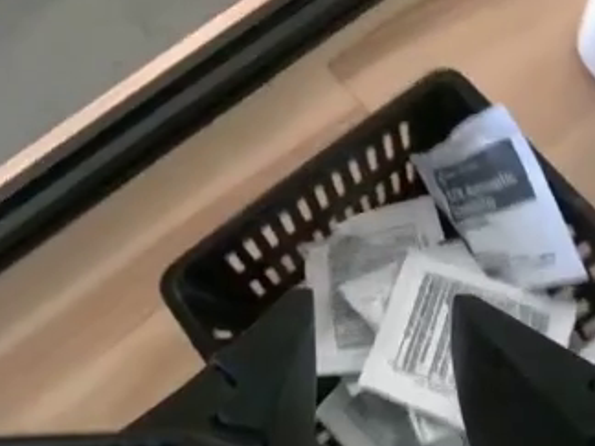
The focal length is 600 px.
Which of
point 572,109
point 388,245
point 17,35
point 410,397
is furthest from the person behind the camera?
point 17,35

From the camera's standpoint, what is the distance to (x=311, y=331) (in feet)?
0.293

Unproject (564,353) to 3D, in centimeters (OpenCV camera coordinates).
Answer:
(3.6, 1.8, 7.8)

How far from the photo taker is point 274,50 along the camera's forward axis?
23.9cm

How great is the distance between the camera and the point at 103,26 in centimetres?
130.7

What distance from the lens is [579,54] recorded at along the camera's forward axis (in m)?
0.235

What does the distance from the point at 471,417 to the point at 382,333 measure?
0.301 feet

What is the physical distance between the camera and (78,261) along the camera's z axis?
23.9 cm

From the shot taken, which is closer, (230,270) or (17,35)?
(230,270)

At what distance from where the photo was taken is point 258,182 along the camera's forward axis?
0.783 feet

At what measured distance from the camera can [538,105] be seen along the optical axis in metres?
0.231

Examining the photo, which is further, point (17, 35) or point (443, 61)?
point (17, 35)

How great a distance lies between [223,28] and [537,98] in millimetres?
131

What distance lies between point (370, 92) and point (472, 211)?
0.077m

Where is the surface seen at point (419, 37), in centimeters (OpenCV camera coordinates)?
(5.2, -7.9, 24.8)

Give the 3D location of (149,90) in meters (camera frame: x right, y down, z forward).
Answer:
(-0.058, -0.052, 0.239)

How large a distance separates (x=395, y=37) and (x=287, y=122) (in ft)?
0.194

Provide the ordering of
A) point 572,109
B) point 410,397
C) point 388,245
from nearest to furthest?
point 410,397, point 388,245, point 572,109

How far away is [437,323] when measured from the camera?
0.606ft

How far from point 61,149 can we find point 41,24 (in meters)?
1.264

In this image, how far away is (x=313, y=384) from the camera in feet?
0.315

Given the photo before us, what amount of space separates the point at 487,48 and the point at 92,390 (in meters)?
0.205
